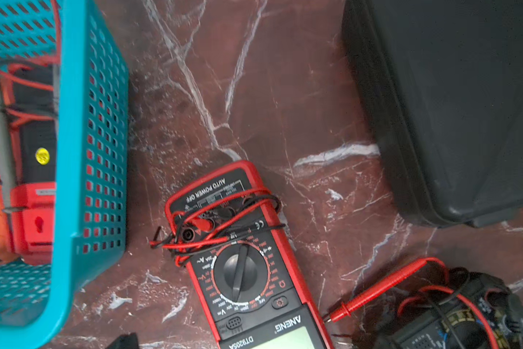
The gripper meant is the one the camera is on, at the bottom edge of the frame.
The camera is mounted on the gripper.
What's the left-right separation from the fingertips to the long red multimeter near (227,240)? left: 2.0 centimetres
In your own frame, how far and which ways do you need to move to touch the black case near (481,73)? right: 14.3 centimetres, up: 9.0 centimetres, forward: 11.1 centimetres
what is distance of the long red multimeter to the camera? about 19.0 centimetres
